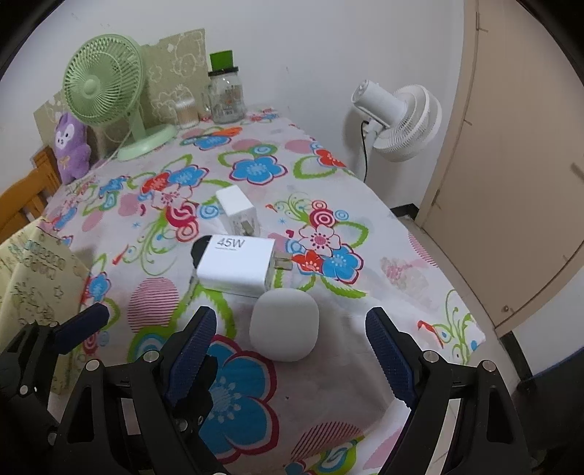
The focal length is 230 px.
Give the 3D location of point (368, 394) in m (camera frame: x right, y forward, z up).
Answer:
(0.052, 0.122, -0.097)

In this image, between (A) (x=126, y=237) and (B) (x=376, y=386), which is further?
(A) (x=126, y=237)

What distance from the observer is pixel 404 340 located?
0.08 m

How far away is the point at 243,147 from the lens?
1.161 feet

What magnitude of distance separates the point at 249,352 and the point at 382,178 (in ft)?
3.38

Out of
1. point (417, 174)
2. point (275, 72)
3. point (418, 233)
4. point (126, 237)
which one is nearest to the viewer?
point (126, 237)

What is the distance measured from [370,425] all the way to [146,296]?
0.21 m

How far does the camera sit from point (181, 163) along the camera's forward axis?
0.34 meters

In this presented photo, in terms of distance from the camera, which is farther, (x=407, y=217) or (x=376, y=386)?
(x=407, y=217)

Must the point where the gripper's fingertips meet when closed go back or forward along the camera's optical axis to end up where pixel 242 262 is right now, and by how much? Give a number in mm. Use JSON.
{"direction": "forward", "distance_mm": 37}

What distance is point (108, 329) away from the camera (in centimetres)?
14.9

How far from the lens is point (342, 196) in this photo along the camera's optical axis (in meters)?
0.26

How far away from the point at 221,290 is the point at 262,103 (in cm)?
61.7

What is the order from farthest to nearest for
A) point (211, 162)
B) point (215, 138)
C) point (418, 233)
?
point (418, 233), point (215, 138), point (211, 162)

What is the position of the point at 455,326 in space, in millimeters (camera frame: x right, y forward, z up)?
(141, 146, -65)

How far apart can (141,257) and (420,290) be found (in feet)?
0.91

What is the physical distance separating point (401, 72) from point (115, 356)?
1039mm

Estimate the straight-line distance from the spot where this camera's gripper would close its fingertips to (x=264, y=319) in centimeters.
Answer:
2.8

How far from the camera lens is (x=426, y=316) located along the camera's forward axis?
5.97 inches

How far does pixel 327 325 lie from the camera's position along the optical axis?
6.22 inches

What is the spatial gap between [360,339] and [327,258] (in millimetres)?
76

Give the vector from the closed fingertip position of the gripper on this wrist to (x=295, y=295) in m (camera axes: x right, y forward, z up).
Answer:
(0.003, 0.028, 0.005)

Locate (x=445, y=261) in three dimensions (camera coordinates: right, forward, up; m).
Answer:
(0.884, 1.059, -0.060)

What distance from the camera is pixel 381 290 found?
174mm

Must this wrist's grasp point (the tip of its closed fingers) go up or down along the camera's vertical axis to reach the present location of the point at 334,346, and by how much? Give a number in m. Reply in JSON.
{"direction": "down", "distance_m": 0.032}

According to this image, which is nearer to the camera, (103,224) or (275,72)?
(103,224)

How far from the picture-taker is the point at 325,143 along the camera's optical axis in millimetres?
740
